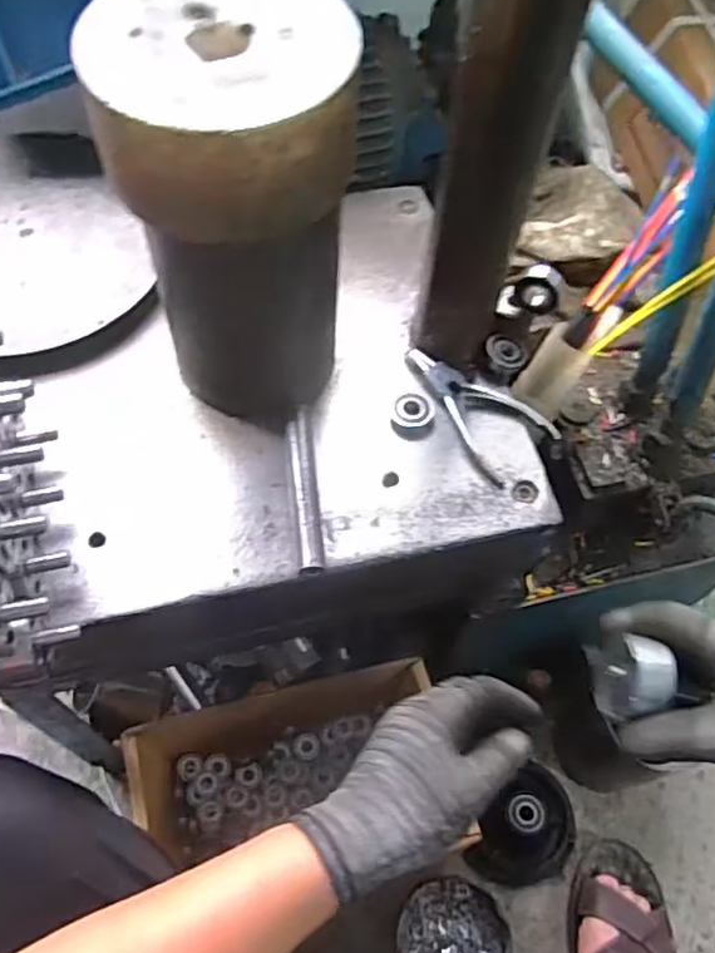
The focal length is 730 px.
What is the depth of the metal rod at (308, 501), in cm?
54.8
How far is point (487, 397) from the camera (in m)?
0.58
